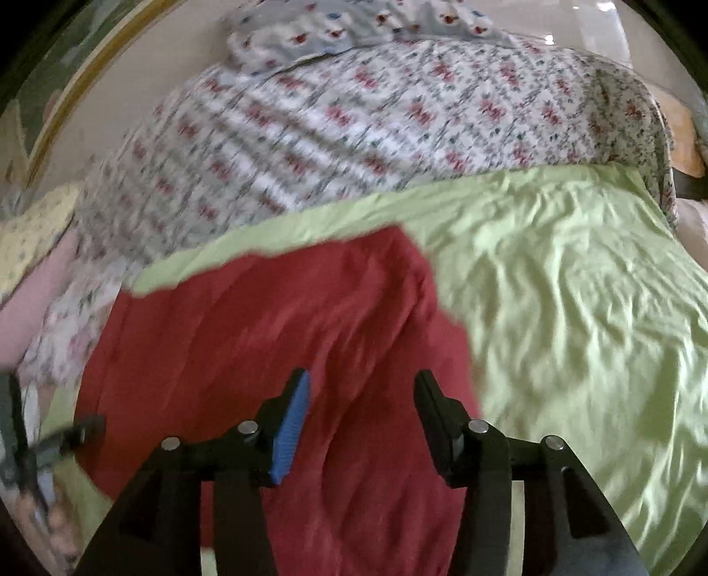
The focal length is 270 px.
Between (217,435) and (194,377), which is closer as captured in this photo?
(217,435)

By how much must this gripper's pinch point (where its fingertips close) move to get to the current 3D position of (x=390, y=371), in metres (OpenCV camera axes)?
(0.017, 0.004, 0.028)

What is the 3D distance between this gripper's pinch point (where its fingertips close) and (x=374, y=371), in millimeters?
33

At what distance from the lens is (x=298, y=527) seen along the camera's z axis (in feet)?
0.345

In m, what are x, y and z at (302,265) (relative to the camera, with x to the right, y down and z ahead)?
(-0.048, -0.032, 0.228)

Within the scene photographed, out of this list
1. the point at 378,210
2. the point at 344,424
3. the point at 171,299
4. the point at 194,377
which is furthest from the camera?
the point at 378,210

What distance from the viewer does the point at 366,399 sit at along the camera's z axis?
15.0 cm

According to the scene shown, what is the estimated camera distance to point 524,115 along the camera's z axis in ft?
1.225

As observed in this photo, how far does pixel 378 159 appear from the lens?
43.3cm

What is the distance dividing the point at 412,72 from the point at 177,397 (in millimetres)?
584

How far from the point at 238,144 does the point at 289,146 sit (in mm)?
98

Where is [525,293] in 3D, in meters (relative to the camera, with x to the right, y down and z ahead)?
(0.177, -0.010, 0.252)

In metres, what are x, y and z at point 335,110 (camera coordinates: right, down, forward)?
(-0.041, -0.339, 0.392)

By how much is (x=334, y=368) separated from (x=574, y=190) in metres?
0.498

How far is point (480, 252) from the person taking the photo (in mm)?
315

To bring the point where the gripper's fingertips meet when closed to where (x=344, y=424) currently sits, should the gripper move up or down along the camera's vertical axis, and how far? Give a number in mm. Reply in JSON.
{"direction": "down", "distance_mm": 32}

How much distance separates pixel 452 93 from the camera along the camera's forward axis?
37.4 cm

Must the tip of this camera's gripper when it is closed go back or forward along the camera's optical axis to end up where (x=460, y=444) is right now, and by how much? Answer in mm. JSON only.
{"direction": "back", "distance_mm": 60}

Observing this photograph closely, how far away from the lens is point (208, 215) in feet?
1.603

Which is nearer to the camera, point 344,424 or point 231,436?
point 231,436

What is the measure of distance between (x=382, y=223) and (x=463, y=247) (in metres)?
0.145

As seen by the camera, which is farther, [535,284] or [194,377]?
[535,284]

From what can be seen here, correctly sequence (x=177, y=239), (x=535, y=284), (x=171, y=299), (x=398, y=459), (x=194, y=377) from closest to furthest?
(x=398, y=459)
(x=194, y=377)
(x=535, y=284)
(x=171, y=299)
(x=177, y=239)

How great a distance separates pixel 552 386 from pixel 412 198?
380mm

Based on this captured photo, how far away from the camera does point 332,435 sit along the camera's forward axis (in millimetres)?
139

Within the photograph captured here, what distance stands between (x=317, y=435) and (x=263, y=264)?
18.1 centimetres

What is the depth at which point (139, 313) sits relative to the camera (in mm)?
268
